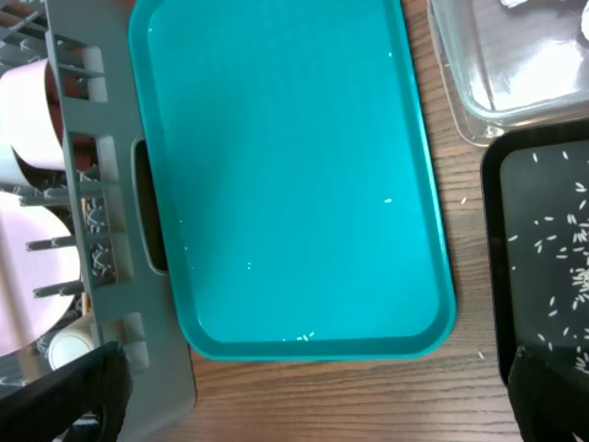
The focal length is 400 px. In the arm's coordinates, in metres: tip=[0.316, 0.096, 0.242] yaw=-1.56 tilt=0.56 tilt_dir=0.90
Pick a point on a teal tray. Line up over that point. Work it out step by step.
Teal tray: pixel (303, 226)
Spot straight below the gripper: (455, 239)
Gap right in the picture: about -0.136 m
Gap up in the picture: about 0.003 m
Picture right, in the arm's axes = (cos(yaw), sin(yaw)) = (cos(-1.56), sin(-1.56)) = (0.011, -1.000)
Picture up, in the arm's axes = (-sin(yaw), cos(yaw)) = (1.000, 0.011)
Move = gap right * picture right + gap up * picture up = -0.136 * (0.011, -1.000) + 0.003 * (1.000, 0.011) = (0.002, 0.136) m
Target = tip + move = (0.316, 0.096) + (0.002, 0.136) = (0.318, 0.232) m
Distance to move = sqrt(0.002^2 + 0.136^2) = 0.136 m
Already lined up (within 0.02 m)? 0.136 >= 0.02, so no
